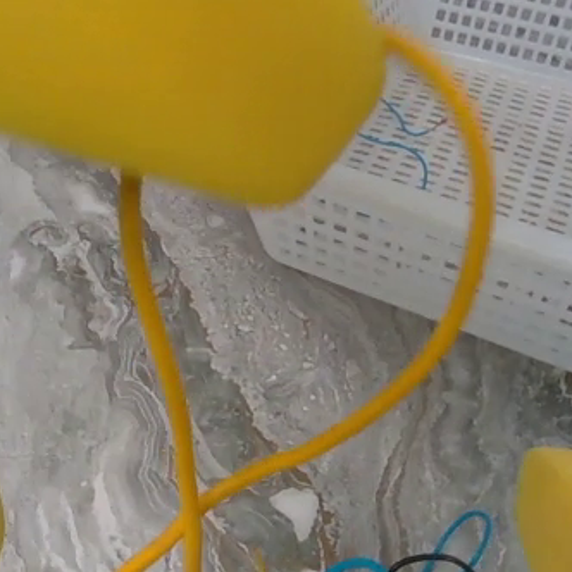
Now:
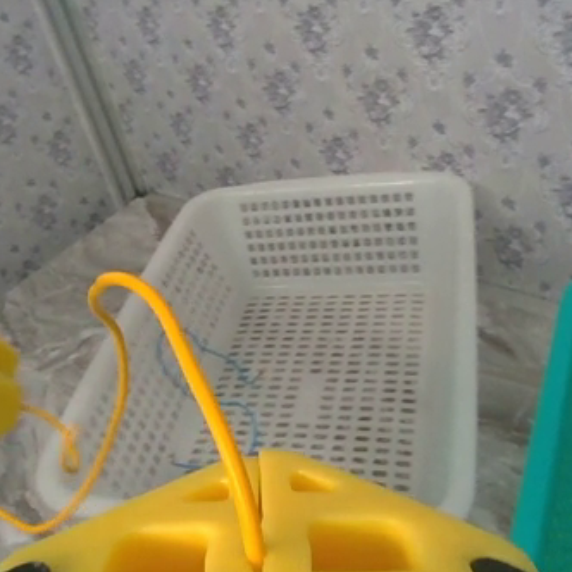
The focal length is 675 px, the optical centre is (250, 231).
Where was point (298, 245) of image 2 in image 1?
[507, 10]
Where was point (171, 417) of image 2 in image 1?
hidden
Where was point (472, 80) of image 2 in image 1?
out of view
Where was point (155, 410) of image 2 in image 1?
hidden
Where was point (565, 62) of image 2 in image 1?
out of view
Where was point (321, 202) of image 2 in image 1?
out of view
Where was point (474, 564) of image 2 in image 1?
on the gripper
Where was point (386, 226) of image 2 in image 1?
out of view
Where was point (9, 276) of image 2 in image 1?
out of view
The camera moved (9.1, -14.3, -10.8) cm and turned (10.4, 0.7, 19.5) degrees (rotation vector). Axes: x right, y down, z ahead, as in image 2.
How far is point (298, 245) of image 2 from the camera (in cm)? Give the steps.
Same point in image 1: (507, 10)
Lens distortion: small
Without the rotation = (507, 10) rotated by (-10.4, -0.7, -19.5) degrees = (421, 71)
Disparity in y = 71 - 245 = -174 px
Pixels from centre = 71 - 231 = -160 px
Depth = (focal length * move down - pixels from centre * move ahead) / disparity = (675 * (-14.3) - (-160) * (-10.8)) / (-174) = (-9652.5 - 1728) / (-174) = -11380.5 / (-174) = 65.4 cm
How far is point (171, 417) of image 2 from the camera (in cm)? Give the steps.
Same point in image 1: hidden, so can't triangulate
Depth by eye ≈ 53.5 cm
